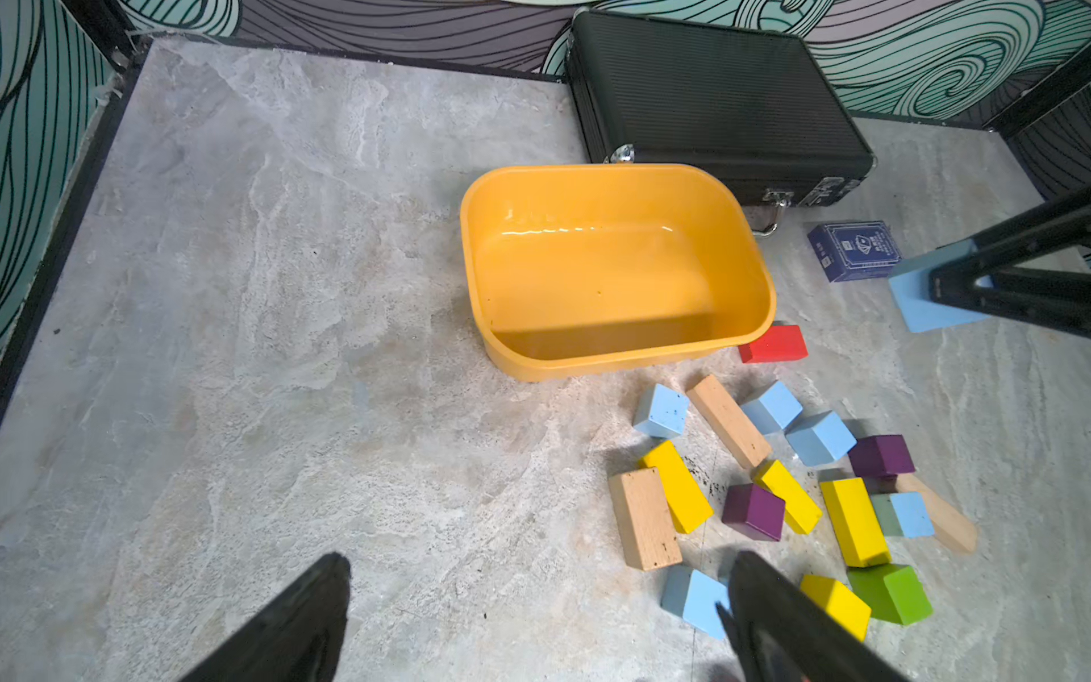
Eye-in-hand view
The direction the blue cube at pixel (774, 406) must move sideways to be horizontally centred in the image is left.
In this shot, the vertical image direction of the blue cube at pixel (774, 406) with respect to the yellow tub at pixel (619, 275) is down.
